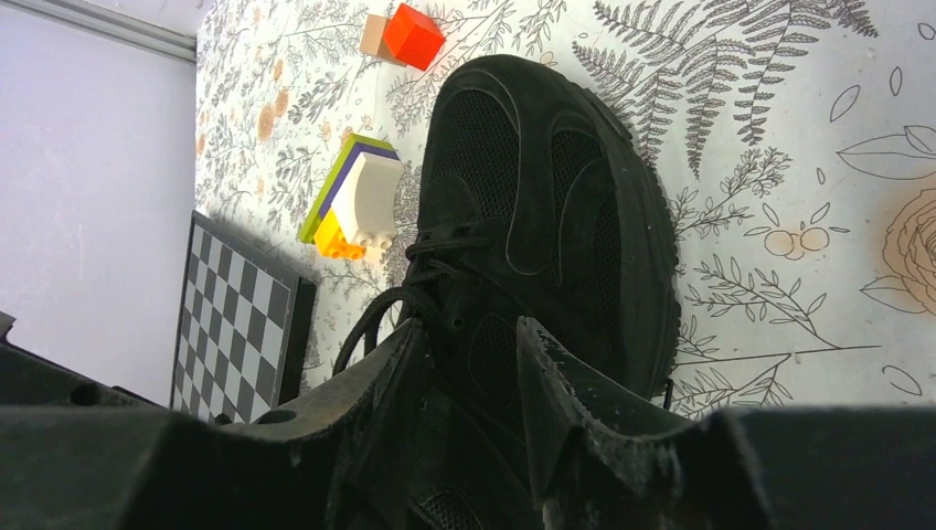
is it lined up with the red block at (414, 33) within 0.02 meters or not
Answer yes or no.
no
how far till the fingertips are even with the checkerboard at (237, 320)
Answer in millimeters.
182 millimeters
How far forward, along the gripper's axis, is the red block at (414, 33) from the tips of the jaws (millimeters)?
218 millimeters
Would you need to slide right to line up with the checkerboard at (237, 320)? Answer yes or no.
no
